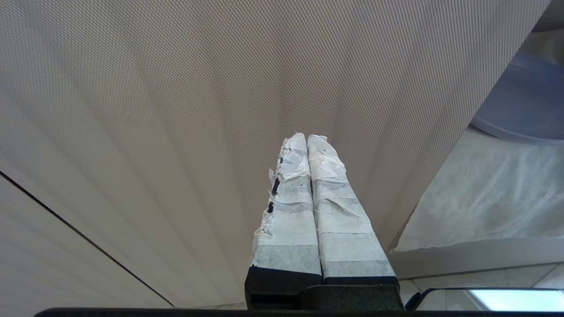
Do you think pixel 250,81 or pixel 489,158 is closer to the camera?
pixel 250,81

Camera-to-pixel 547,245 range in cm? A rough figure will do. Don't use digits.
fifty-nine centimetres

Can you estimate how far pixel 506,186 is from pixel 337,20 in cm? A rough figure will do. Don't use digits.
thirty-five centimetres

